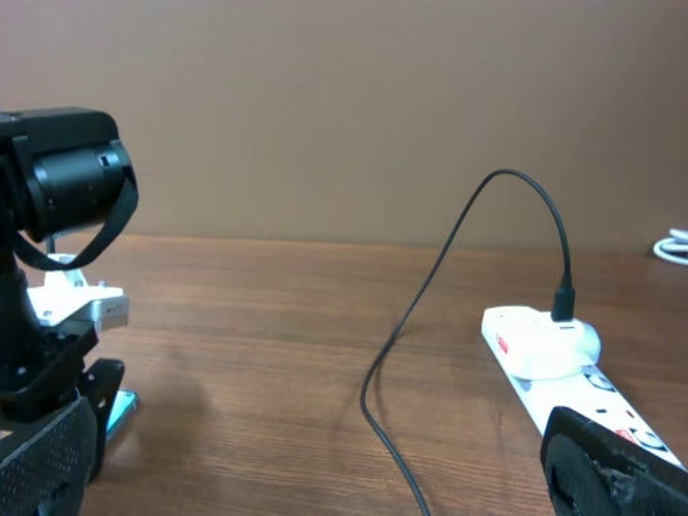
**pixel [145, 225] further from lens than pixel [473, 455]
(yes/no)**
yes

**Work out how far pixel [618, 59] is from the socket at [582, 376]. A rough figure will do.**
roughly 15 inches

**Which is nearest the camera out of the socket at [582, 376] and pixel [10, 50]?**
the socket at [582, 376]

